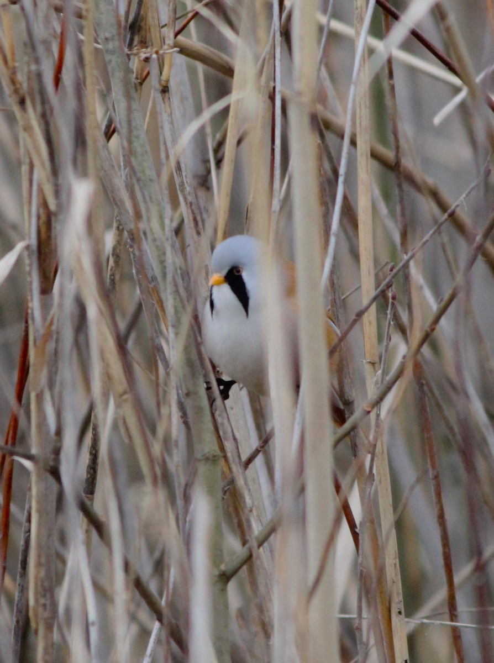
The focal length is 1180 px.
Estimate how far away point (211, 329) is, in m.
0.46
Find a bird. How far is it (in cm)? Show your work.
Pixel: (248, 317)
Edges: (225, 240), (337, 424)
Size in pixels = sqrt((337 - 225)^2 + (424 - 240)^2) = 215 px
True size: about 8.2 cm
Depth = focal length * true size / size in pixels = 1180 * 8.2 / 215 = 45.0 cm
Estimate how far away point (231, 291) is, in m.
0.44
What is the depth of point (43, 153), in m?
0.31
